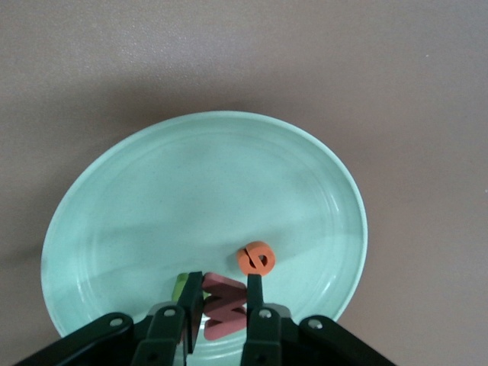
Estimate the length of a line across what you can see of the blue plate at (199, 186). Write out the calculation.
Actual size ≈ 18.2 cm
Opposite edges: (49, 228), (363, 210)
Apparent size = √((363 − 49)² + (228 − 210)²) = 315 px
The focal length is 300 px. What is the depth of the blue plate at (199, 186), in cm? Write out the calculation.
Distance = focal length × actual size ÷ apparent size = 300 × 18.2 ÷ 315 = 17.3 cm
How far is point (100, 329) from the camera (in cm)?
10.6
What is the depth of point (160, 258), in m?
0.194
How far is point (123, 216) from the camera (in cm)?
17.9
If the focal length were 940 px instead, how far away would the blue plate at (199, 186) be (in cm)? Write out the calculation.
Distance = focal length × actual size ÷ apparent size = 940 × 18.2 ÷ 315 = 54.3 cm
